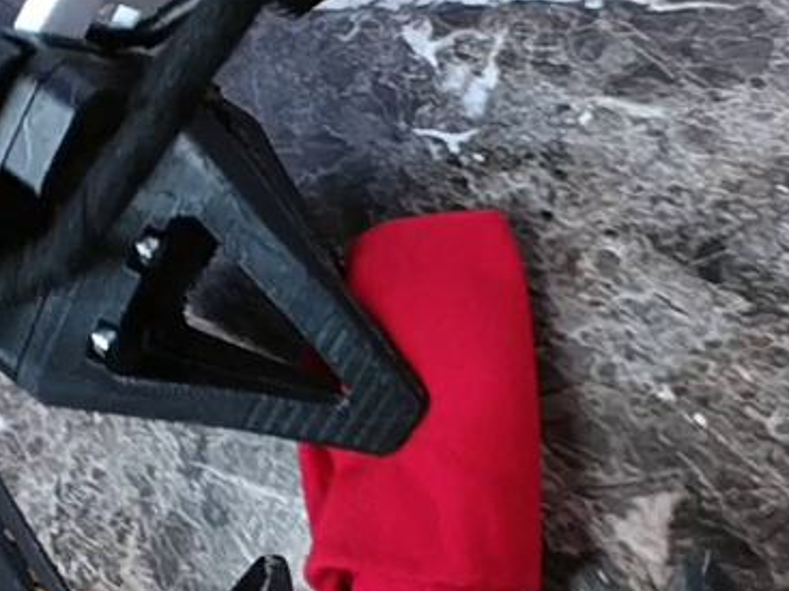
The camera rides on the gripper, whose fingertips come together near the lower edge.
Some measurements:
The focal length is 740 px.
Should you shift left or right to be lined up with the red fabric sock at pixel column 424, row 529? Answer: Left.
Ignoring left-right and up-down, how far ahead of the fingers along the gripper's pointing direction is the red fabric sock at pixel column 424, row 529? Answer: Approximately 3.7 cm.
